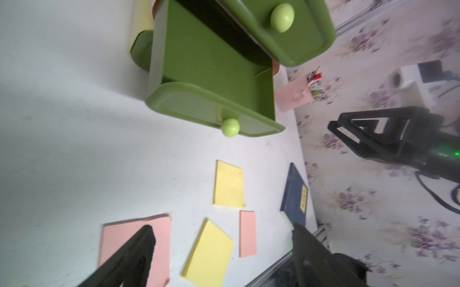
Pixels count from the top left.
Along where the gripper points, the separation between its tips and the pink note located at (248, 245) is 140 mm.
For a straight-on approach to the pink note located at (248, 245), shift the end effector 42 mm right and 236 mm down.
